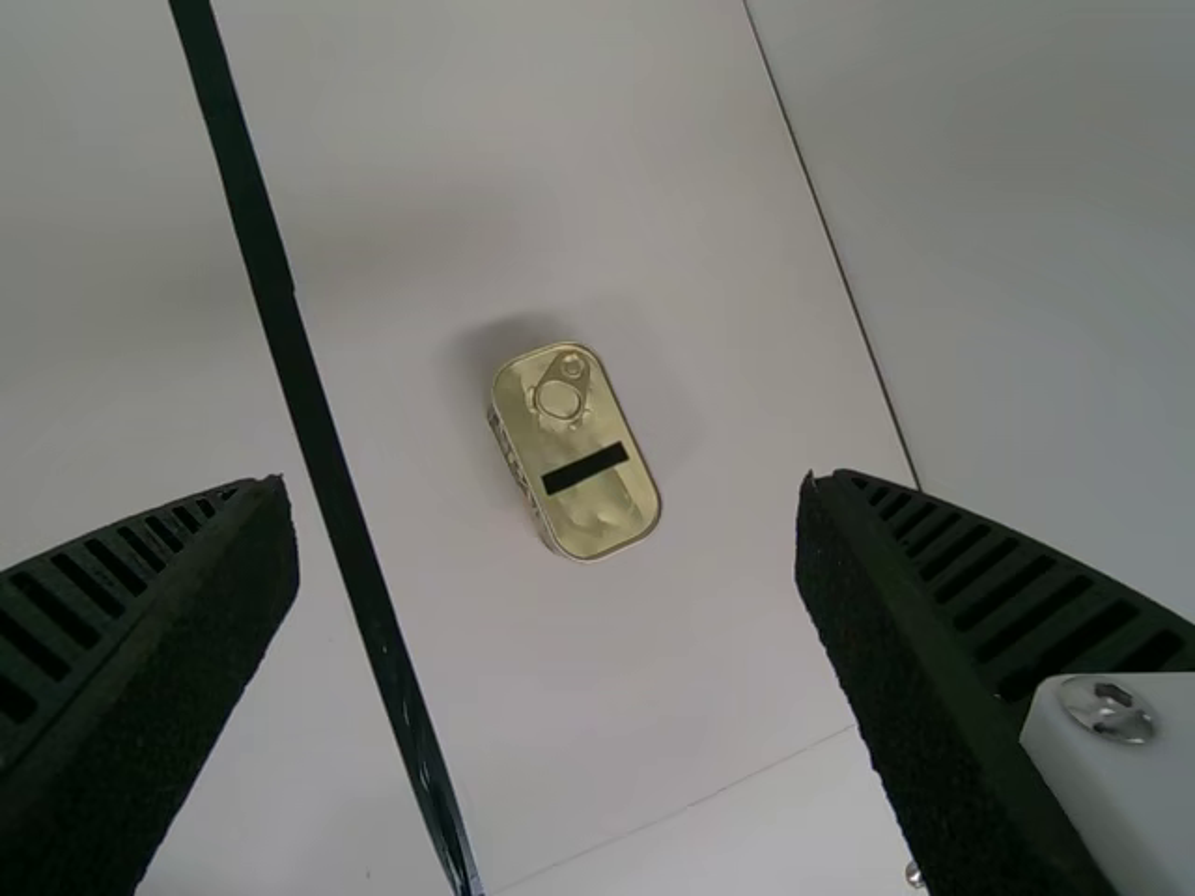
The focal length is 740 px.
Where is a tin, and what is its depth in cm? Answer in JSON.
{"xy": [576, 454], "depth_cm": 34.1}
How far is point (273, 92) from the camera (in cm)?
38.0
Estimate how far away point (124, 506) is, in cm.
33.7
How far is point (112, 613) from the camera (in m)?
0.082
